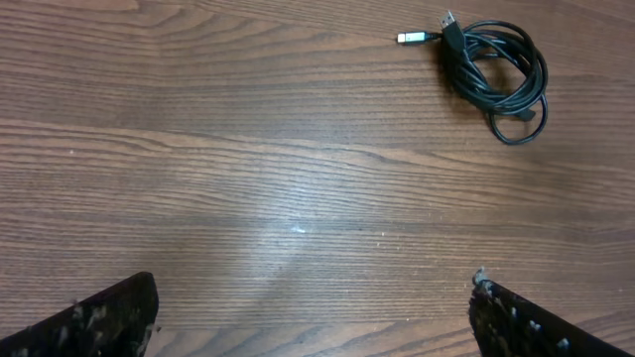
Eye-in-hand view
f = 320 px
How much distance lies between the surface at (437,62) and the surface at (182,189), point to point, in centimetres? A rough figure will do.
Approx. 29 centimetres.
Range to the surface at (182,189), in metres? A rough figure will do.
Approx. 0.27 metres.
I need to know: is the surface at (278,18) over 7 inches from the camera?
Yes.
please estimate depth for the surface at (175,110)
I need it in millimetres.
Approx. 281 millimetres.
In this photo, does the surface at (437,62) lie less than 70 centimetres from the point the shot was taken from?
Yes.
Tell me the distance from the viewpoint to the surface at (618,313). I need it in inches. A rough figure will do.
Approx. 14 inches.
